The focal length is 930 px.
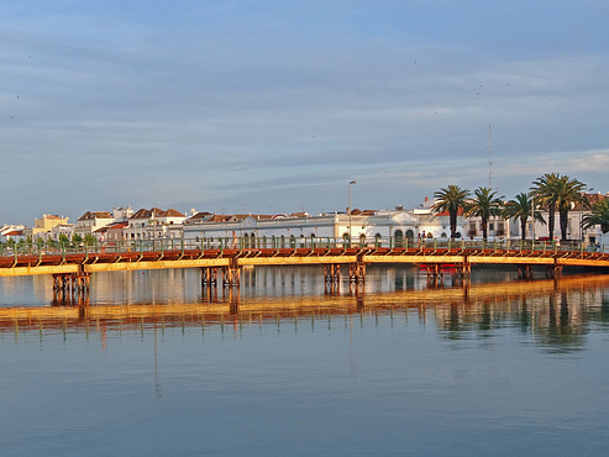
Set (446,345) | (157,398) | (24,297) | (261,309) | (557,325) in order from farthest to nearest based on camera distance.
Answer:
(24,297) > (261,309) > (557,325) > (446,345) > (157,398)

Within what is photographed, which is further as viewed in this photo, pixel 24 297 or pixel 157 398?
pixel 24 297

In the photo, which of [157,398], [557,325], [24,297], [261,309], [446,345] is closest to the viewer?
[157,398]

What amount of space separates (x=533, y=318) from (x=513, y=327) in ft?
18.8

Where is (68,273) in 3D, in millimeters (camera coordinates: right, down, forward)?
(-17285, 3306, 68620)

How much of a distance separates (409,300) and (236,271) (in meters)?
18.1

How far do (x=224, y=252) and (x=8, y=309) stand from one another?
1952 centimetres

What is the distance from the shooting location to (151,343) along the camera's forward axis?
38.8 metres

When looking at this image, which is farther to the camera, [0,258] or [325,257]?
[325,257]

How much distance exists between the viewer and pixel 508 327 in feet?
145

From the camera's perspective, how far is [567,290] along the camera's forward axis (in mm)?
72031

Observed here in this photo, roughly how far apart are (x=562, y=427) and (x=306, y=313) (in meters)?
32.0

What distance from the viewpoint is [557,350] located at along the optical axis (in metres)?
35.9

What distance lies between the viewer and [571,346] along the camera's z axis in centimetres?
3710

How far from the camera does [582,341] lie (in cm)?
3858

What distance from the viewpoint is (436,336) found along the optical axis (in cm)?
4092

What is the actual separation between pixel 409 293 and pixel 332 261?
9341 millimetres

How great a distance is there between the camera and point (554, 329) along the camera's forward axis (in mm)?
43611

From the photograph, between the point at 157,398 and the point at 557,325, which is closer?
the point at 157,398

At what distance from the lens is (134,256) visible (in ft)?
225

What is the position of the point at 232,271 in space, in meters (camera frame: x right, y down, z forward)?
(-5.84, 3.48, 76.07)

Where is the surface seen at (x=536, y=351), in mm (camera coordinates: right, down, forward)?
(8898, 4711, 35512)

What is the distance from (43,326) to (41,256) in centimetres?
1860
